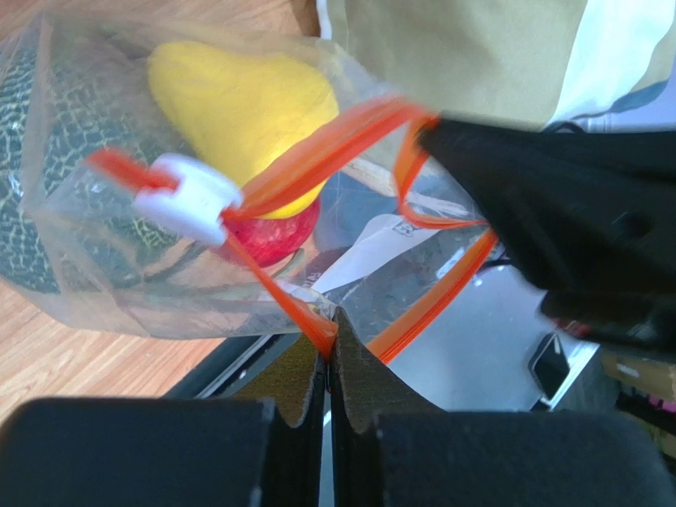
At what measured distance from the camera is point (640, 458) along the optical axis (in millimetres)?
32

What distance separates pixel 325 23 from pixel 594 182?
259 mm

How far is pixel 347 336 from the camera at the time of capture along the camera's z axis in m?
0.116

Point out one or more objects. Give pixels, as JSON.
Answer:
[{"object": "orange zip strip", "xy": [340, 147]}, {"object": "white slider", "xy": [190, 198]}, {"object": "red fruit", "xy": [272, 234]}]

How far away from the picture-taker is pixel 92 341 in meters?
0.320

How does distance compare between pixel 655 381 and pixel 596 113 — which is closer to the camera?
pixel 596 113

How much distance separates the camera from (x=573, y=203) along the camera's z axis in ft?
0.469

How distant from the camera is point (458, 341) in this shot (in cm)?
60.1

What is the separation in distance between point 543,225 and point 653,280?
38mm

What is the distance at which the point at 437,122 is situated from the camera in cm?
17.7

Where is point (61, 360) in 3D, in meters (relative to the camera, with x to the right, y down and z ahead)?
(-0.193, 0.075, 0.312)

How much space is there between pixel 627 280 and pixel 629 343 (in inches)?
0.95

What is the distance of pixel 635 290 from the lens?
143 mm

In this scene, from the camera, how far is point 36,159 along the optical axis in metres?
0.166

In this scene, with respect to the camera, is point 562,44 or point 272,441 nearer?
point 272,441

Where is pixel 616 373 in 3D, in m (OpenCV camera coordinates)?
(2.181, 0.942, 3.573)

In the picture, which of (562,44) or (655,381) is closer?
(562,44)

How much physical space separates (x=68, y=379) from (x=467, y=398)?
521 mm
